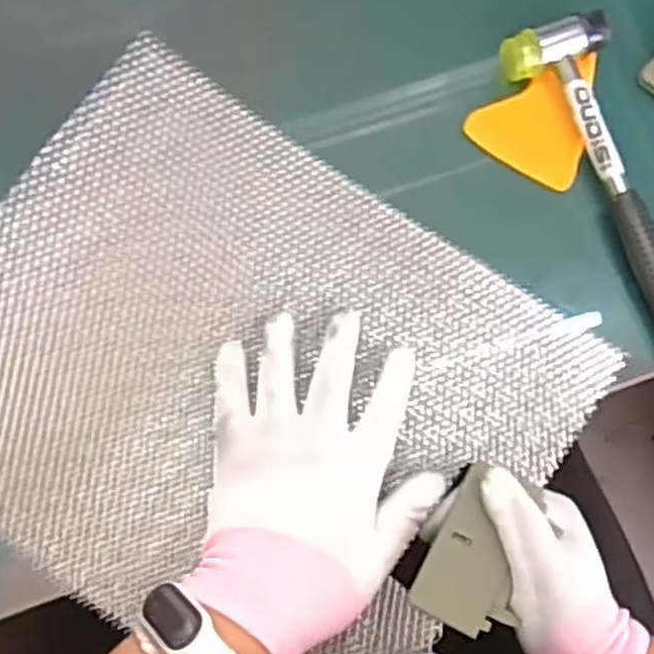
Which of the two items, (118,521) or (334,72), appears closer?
(118,521)

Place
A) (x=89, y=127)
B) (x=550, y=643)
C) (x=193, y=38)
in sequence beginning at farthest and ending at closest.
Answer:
(x=193, y=38), (x=89, y=127), (x=550, y=643)

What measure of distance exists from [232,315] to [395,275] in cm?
9.5

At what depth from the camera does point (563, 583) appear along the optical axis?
37.5cm

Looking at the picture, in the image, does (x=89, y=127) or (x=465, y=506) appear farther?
(x=89, y=127)

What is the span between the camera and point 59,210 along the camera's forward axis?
45.1 cm

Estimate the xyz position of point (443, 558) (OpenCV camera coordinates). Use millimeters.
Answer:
(62, 123, 403)

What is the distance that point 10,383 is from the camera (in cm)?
43.3

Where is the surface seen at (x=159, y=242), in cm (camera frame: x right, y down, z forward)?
(-9.4, -4.6, 45.6)

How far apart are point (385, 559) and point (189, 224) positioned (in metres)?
0.217

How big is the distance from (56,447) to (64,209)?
0.131 m

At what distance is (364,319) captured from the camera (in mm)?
449

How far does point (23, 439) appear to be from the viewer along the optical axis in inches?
16.86

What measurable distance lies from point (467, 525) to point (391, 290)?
0.139 metres

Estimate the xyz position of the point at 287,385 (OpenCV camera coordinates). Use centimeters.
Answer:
(-2.1, 3.2, 41.8)

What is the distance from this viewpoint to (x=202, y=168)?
0.467 metres

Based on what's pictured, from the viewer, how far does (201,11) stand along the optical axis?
80.6cm

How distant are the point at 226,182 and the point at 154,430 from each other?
147mm

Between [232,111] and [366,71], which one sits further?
[366,71]

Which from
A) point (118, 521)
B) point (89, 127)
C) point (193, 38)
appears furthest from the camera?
point (193, 38)

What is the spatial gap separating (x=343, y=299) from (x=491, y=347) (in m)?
0.088

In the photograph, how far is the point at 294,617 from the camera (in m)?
0.357

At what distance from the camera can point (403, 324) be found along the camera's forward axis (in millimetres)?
448
